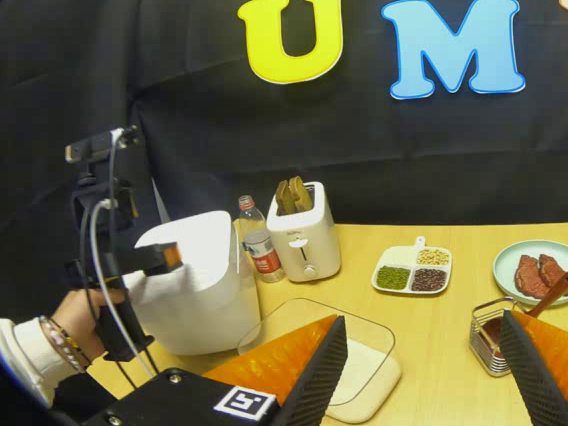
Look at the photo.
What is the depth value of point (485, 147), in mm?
669 mm
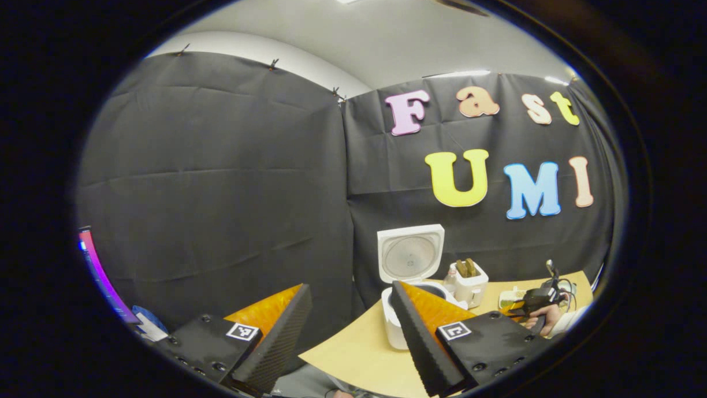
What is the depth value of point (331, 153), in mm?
1226 mm
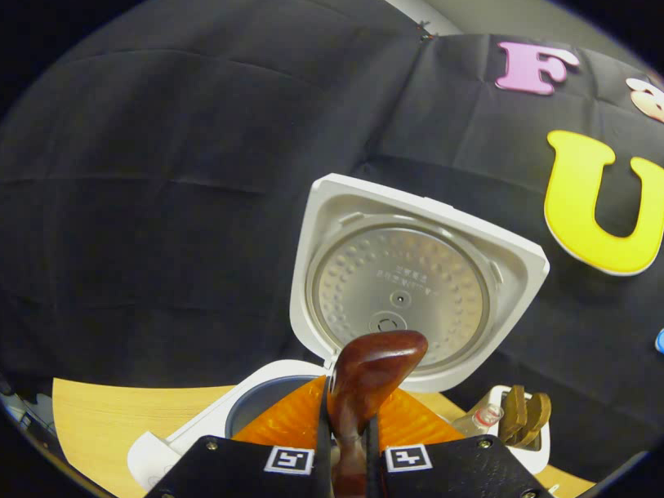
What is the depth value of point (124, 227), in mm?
608 mm
